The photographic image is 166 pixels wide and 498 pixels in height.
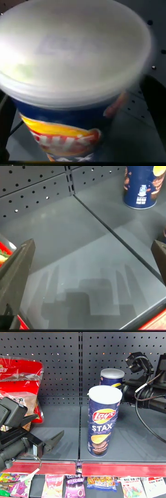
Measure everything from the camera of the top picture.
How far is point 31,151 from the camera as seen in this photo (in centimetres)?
22.3

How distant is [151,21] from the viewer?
0.17 m

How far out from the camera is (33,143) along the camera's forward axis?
0.23 m

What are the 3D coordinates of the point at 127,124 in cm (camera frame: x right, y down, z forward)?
(7.4, 6.9, 26.3)

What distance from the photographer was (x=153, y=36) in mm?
174

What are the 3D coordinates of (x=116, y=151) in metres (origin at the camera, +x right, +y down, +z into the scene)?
(0.049, 0.104, 0.235)

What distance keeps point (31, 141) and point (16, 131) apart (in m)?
0.03

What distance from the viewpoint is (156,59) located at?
18.8 cm

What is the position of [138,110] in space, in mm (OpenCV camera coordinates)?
(90, 44, 256)

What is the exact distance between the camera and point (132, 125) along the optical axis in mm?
262

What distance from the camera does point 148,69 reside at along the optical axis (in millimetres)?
201

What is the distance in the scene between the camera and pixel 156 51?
0.597 feet

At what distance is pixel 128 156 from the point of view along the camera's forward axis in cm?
23.2
